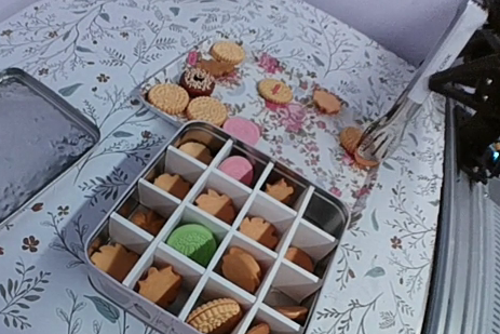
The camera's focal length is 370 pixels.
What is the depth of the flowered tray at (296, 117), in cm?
50.1
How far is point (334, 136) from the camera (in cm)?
45.7
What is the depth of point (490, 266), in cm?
41.3
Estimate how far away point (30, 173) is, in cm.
34.5
